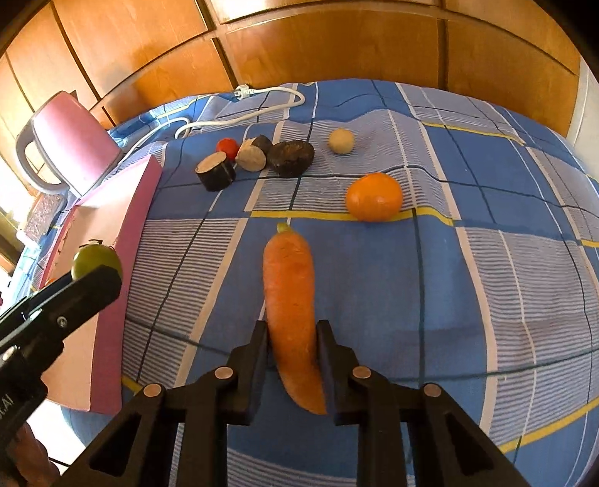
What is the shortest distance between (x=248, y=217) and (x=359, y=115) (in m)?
0.179

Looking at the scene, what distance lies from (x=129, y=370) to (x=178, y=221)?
0.139 meters

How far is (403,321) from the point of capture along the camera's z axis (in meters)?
0.113

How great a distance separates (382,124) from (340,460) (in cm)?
27.1

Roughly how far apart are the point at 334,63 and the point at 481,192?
1.072 feet

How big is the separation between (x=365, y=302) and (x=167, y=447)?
11.6 cm

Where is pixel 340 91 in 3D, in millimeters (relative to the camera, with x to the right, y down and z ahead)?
(62, -227, 297)

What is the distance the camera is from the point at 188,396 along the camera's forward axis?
0.059 metres

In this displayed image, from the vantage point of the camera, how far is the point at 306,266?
12.3 centimetres

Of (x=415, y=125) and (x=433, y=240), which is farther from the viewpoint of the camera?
(x=415, y=125)

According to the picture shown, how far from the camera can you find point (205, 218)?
0.645 ft

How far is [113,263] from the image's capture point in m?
0.090

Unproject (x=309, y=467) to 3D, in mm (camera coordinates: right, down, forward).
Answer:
(6, 105, 75)

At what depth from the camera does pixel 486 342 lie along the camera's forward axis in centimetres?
9.1

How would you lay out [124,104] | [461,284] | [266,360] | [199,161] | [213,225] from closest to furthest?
[266,360], [461,284], [213,225], [199,161], [124,104]

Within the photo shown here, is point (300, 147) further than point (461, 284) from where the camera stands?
Yes

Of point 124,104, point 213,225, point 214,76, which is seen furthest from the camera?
point 124,104

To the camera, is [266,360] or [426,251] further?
[426,251]

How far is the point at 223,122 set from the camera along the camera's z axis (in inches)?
10.33

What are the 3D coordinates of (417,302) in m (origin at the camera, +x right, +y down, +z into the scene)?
(0.066, 0.032, 0.118)

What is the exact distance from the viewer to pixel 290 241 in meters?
0.129

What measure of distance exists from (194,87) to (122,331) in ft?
1.523

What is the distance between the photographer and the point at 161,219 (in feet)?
0.694
